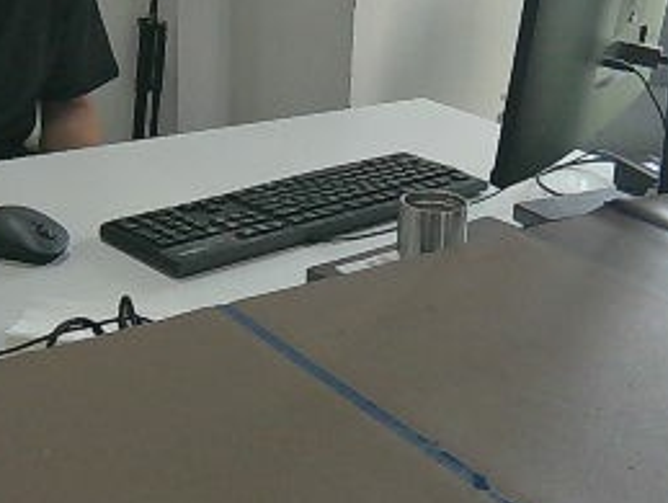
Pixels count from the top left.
> Which has the lower depth value, pixel 602,452 or the desk located at 284,132?
The closer one is pixel 602,452.
> Depth of pixel 153,161 from the viewer, in inches? No need to be exact.
It's roughly 57 in from the lens.
> Is pixel 506,411 nearer than 54 in to the camera or not?
yes
